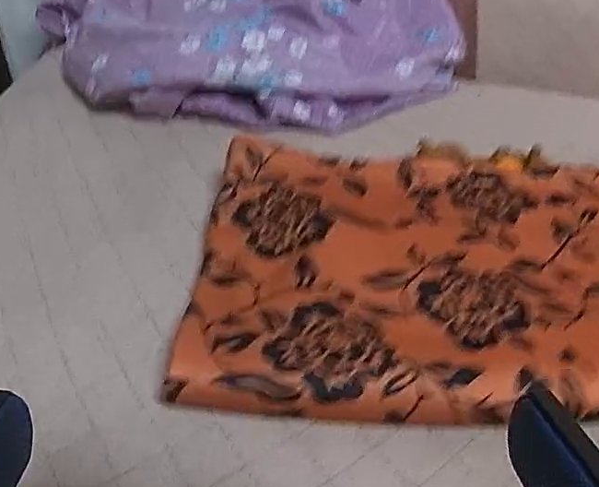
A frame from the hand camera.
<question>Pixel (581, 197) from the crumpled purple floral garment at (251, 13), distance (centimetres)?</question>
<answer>40.3</answer>
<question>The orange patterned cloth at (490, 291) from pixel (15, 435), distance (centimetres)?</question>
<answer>32.3</answer>
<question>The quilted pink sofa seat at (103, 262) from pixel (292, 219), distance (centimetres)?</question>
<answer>15.7</answer>
